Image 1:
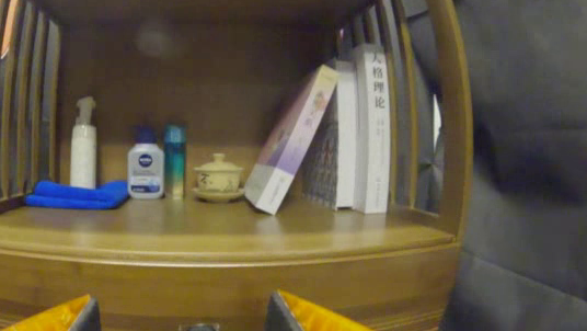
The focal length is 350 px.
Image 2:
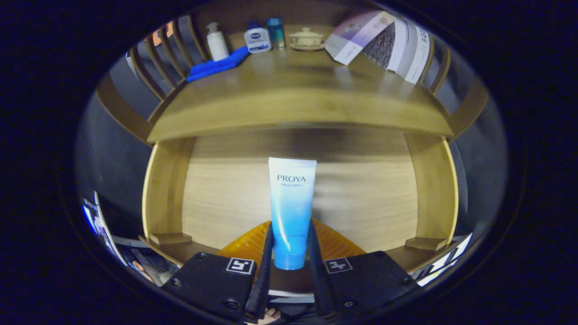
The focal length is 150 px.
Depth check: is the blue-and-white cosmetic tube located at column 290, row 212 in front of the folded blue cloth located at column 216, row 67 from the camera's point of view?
yep
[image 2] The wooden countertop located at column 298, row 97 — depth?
153mm
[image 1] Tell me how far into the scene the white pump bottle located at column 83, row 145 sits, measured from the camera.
559mm
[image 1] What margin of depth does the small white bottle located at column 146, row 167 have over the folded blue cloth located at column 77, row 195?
127mm
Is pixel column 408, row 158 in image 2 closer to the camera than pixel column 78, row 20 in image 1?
yep
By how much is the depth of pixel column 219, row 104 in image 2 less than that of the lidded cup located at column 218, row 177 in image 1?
455mm
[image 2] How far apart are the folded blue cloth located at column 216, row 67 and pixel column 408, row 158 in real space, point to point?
464mm
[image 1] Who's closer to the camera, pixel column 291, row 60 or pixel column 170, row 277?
pixel column 170, row 277
